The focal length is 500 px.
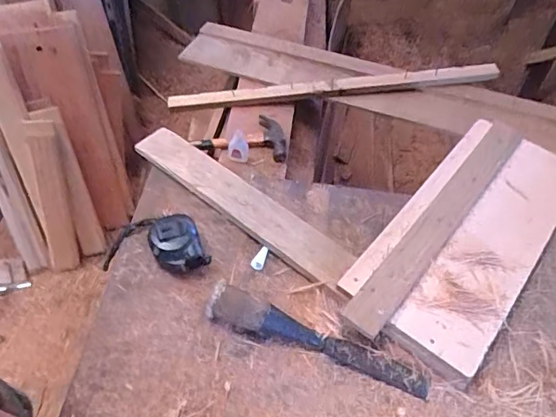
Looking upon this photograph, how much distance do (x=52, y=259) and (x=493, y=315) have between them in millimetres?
1393

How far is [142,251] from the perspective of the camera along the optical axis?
60.1 centimetres

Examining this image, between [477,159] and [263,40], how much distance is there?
64.4cm

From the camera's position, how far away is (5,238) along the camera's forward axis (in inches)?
67.19

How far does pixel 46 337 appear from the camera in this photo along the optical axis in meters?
1.50

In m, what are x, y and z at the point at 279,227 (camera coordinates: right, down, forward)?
(0.002, 0.023, 0.625)

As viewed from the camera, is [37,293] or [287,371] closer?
[287,371]

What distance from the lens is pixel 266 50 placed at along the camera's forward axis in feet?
3.87

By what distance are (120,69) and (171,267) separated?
136.2 cm

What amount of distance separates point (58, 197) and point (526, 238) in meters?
1.36

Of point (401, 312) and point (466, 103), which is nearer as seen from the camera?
point (401, 312)

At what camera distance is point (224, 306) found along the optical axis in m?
0.54

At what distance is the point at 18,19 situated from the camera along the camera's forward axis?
138.9 cm

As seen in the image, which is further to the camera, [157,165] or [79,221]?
[79,221]

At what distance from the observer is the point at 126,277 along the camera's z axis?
583mm

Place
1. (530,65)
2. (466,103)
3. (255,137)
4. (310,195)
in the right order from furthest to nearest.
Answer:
(530,65)
(466,103)
(255,137)
(310,195)

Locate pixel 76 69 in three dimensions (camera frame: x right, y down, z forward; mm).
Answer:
(-586, -406, 1449)

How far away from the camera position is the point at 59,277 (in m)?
1.61

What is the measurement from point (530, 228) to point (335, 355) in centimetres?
33.1

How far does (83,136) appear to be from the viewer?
156.7 centimetres

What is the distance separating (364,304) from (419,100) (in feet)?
2.20

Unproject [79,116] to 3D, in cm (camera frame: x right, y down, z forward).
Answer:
(-61.2, -28.4, 153.6)

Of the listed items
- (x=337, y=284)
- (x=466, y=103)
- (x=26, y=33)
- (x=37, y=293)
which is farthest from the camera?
(x=37, y=293)
